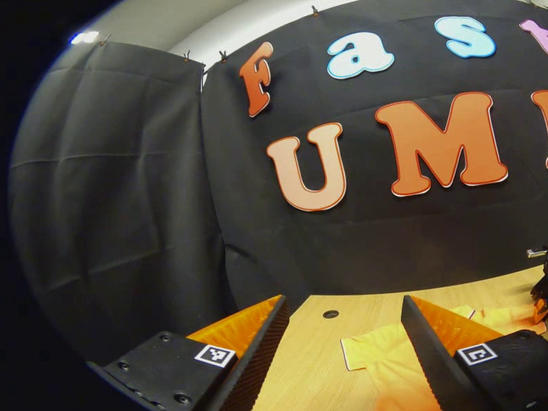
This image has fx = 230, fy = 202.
The camera sees the surface at [405, 164] at a depth of 590 millimeters.
The surface at [516, 289] appears at a camera distance of 330 millimeters.
From where the picture was taken, the surface at [293, 244] is about 898 millimeters away.
The z-distance from the camera to the surface at [347, 230] is 753 millimeters.
